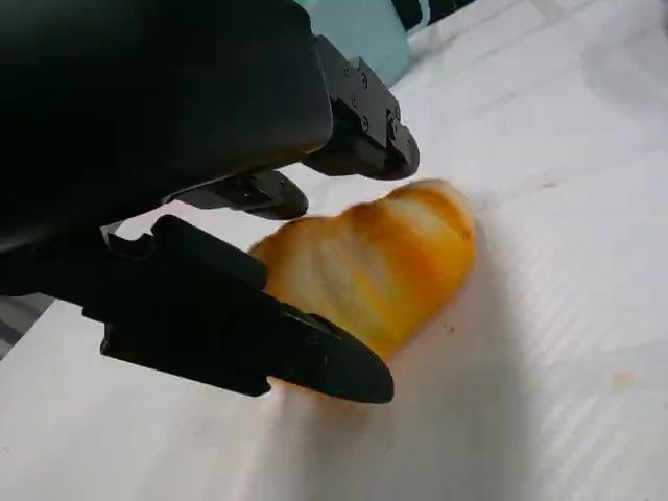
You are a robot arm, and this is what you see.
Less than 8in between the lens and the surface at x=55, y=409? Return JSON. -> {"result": false}
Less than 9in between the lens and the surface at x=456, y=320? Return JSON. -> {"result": true}
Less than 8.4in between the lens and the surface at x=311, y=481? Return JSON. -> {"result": true}
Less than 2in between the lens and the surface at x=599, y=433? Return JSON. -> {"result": false}
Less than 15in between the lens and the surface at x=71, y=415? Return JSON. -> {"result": true}
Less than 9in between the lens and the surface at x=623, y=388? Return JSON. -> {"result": true}
